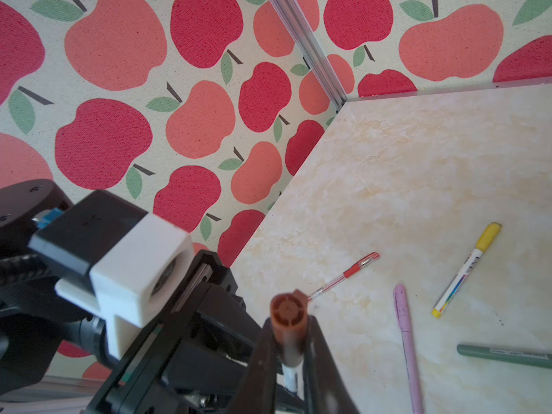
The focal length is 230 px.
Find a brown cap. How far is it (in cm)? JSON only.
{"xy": [289, 316], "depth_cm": 7.3}
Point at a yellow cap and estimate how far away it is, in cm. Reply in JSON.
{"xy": [494, 227], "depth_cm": 30.4}
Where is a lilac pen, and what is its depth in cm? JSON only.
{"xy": [400, 291], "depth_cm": 33.3}
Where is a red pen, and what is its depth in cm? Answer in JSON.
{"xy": [374, 256], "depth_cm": 39.1}
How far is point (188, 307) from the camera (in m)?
0.15
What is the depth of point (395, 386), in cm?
28.8
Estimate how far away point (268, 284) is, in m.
0.52
